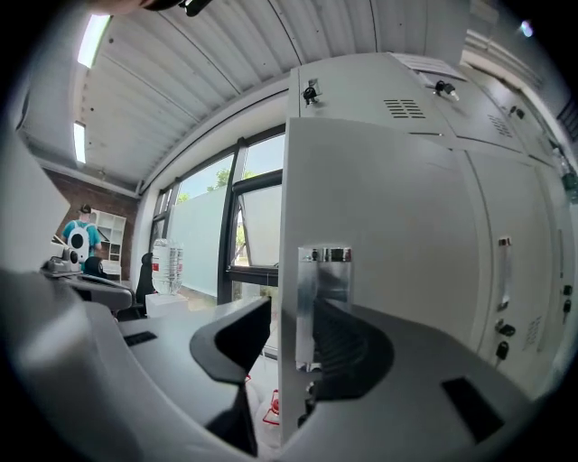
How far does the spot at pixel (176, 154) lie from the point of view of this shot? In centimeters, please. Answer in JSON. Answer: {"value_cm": 159.6}
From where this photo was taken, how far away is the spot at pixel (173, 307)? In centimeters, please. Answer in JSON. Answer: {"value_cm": 76.5}
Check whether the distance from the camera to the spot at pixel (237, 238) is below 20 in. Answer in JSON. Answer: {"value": false}
